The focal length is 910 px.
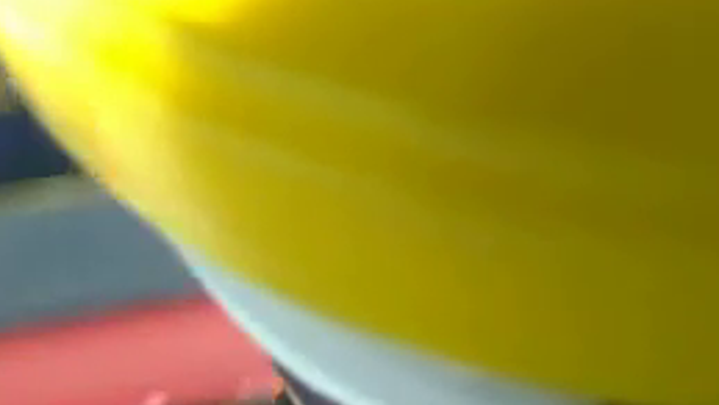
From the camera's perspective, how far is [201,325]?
345 mm

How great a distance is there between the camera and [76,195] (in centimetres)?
40.4

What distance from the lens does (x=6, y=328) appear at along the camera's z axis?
1.166 feet

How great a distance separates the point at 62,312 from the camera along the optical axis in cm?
35.3

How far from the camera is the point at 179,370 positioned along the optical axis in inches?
13.76

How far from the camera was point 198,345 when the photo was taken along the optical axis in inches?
13.64

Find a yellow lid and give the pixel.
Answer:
(706,87)

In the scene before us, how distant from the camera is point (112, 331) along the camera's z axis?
0.348 metres
